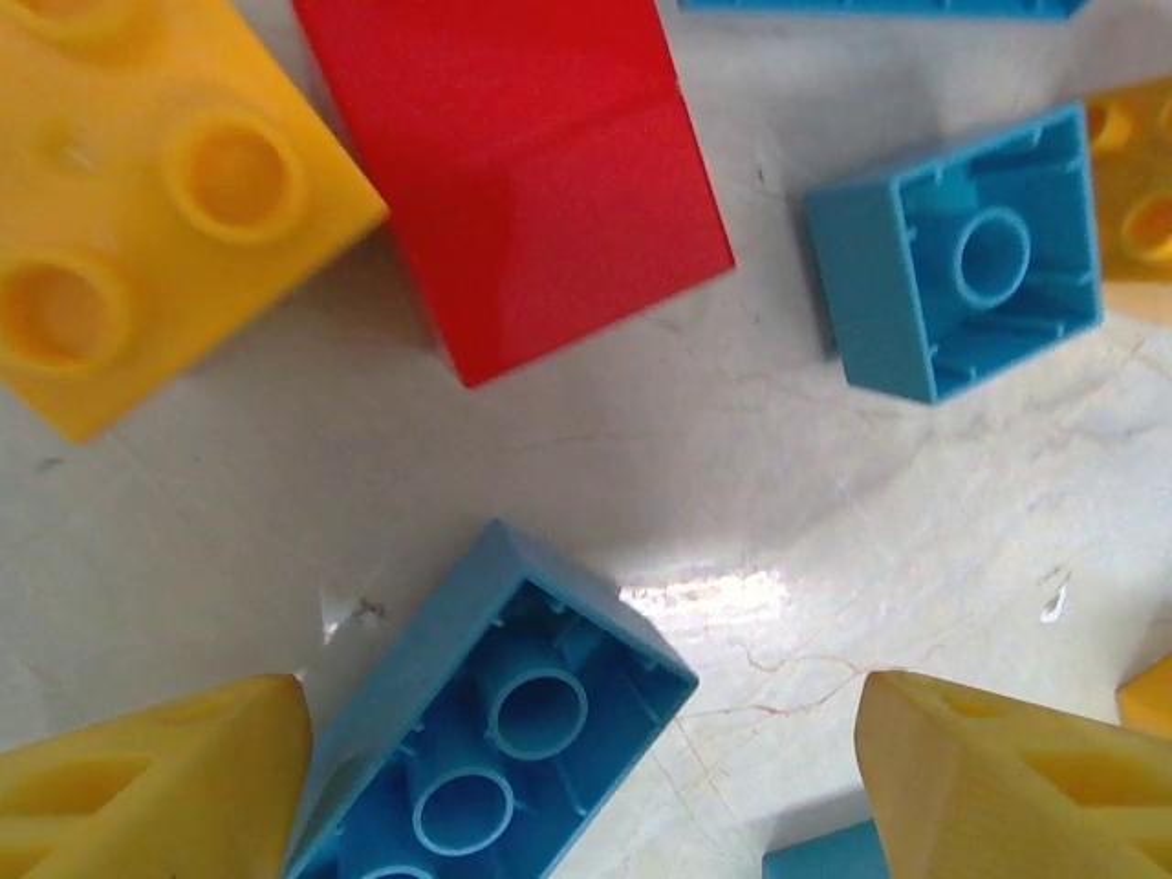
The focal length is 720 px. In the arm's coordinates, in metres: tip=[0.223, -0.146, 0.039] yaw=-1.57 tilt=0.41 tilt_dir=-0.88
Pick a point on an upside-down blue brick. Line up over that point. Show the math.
Upside-down blue brick: pixel (491, 735)
Spot straight below the gripper: (577, 706)
Gap right in the picture ≈ -0.012 m
Gap up in the picture ≈ -0.002 m
Picture right, in the arm's axes = (cos(yaw), sin(yaw)) = (cos(-1.57), sin(-1.57)) = (0.001, -1.000)
Picture up, in the arm's axes = (-sin(yaw), cos(yaw)) = (1.000, 0.001)
Move = gap right × picture right + gap up × picture up = -0.012 × (0.001, -1.000) + (-0.002) × (1.000, 0.001) = (-0.002, 0.012) m
Goal = tip + move = (0.223, -0.146) + (-0.002, 0.012) = (0.221, -0.134) m
Distance to move = √((-0.002)² + 0.012²) = 0.012 m
Lined up already (within 0.02 m)? 0.012 < 0.02, so yes
